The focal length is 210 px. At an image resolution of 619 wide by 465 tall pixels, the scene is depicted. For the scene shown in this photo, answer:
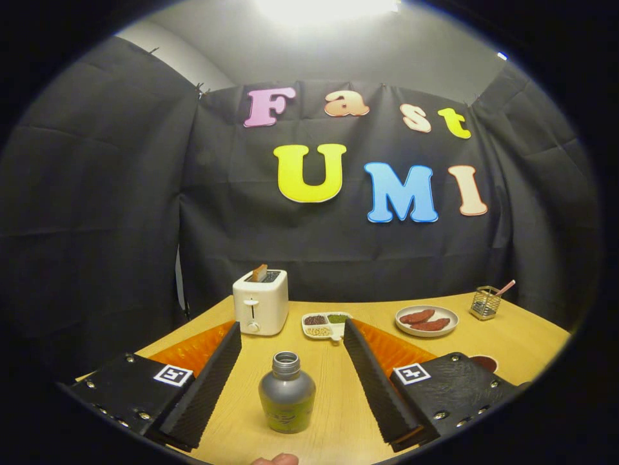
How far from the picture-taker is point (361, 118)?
0.901 metres

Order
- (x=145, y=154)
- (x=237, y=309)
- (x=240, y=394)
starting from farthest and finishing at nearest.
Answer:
(x=145, y=154) > (x=237, y=309) > (x=240, y=394)

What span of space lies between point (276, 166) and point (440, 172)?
781mm

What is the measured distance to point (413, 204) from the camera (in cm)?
85.3

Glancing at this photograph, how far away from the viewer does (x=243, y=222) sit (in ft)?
2.835

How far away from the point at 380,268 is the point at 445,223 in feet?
1.314

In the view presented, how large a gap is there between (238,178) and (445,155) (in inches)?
41.02

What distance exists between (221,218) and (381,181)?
2.374ft

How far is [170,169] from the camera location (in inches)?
31.17

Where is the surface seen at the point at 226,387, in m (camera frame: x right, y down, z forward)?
(-0.140, 0.313, 0.253)

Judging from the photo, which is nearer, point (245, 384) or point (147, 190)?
point (245, 384)

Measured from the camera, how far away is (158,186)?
0.725m

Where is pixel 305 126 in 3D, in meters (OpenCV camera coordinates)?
(-0.011, -0.585, 0.907)

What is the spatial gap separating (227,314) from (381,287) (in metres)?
0.609

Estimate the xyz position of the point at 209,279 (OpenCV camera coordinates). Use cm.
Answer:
(-43.9, 23.6, 84.2)

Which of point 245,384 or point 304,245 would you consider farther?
point 304,245

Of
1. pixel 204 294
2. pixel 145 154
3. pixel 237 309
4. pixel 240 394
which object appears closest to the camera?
pixel 240 394

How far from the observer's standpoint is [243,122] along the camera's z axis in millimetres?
906

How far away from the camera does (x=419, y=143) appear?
876mm

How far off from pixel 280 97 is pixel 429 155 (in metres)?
0.856

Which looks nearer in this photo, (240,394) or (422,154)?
(240,394)

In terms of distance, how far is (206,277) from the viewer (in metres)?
0.845

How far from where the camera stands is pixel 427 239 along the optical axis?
0.833 metres
